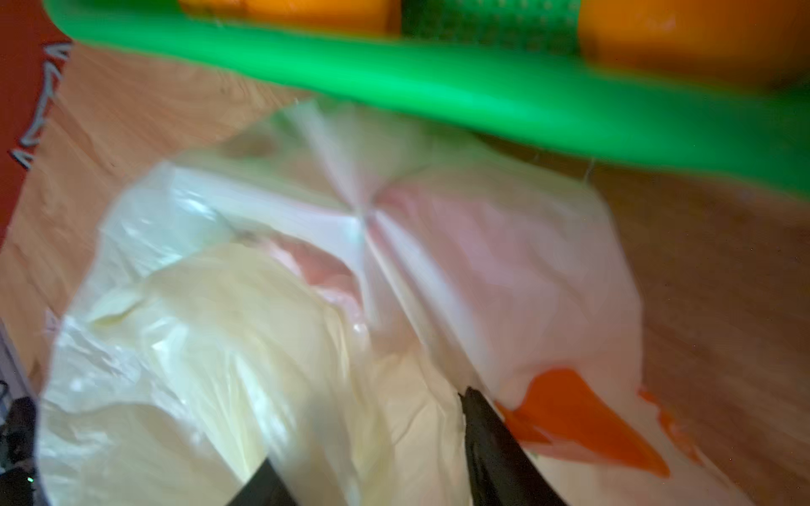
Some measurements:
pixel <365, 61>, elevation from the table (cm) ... 9.9
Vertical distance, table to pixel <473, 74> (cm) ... 9.9
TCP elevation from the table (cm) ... 6.7
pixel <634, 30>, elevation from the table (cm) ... 4.9
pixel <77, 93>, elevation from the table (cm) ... 0.0
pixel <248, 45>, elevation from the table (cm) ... 9.9
